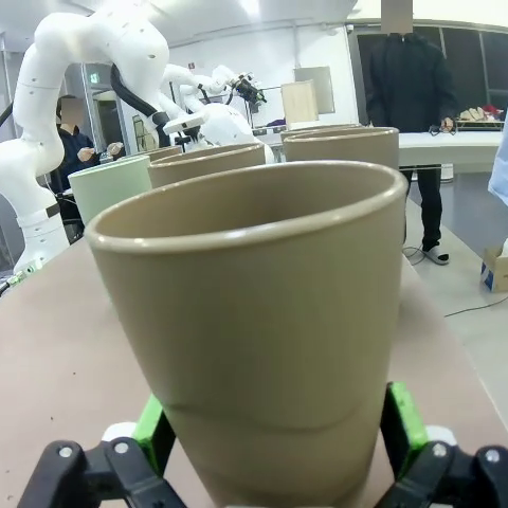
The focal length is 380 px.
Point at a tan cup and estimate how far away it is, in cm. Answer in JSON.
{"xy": [252, 277], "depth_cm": 6.2}
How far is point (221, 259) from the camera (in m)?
0.061
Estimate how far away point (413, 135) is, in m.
1.840
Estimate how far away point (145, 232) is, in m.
0.112
